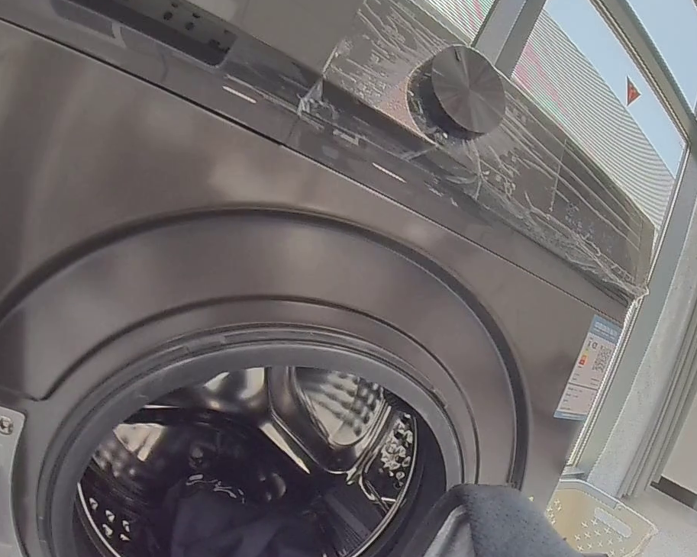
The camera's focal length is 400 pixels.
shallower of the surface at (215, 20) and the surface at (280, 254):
the surface at (215, 20)
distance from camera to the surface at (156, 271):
21.2 cm
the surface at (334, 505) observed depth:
53.9 cm
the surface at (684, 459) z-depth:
154.4 cm
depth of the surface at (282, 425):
56.0 cm
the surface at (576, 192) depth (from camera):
28.4 cm
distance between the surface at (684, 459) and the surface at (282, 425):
231.2 cm
